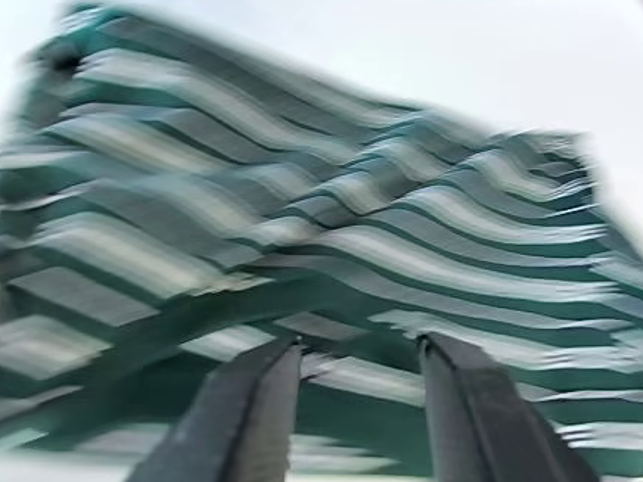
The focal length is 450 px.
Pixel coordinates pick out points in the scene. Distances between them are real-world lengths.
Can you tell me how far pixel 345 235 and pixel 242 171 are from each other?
0.174 feet

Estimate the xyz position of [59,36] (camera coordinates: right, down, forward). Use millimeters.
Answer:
(-115, -90, 227)

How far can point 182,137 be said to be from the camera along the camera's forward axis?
0.678 ft

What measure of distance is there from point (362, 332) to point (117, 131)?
0.128m

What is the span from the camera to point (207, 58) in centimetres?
23.5

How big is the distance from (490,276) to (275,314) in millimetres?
112

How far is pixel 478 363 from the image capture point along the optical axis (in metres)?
0.075

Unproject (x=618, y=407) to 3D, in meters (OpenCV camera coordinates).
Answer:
(0.141, 0.079, 0.192)

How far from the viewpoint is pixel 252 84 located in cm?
23.8

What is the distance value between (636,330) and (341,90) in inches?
8.22

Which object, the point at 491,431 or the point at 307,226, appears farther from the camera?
the point at 307,226

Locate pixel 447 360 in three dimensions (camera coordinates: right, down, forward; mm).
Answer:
(23, 21, 76)

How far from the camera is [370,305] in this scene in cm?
18.5

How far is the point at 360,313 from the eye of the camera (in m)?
0.182

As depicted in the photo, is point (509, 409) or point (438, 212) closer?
point (509, 409)

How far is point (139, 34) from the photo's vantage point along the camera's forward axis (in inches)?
9.03

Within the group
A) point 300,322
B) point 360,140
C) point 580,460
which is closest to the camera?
point 580,460

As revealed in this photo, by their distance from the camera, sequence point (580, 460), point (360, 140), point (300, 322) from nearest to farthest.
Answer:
point (580, 460)
point (300, 322)
point (360, 140)

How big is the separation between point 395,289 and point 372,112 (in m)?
0.114

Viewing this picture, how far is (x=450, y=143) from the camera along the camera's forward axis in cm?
26.0

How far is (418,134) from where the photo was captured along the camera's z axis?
254mm

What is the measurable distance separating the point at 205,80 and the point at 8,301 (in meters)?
0.129

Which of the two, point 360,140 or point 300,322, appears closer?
point 300,322
